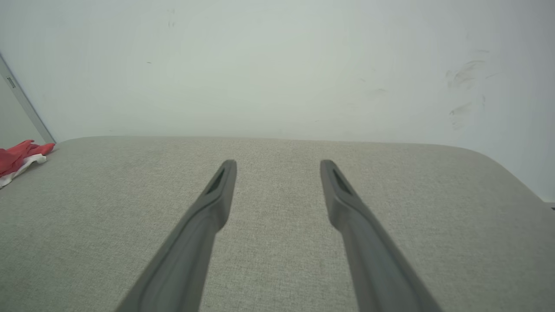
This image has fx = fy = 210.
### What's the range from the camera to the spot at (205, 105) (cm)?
65.0 cm

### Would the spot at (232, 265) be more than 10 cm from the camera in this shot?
yes

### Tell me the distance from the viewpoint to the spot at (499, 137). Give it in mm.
548 mm

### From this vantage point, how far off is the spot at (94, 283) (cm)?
22.4 cm

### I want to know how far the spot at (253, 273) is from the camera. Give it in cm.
22.4 cm

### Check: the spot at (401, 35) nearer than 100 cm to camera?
yes

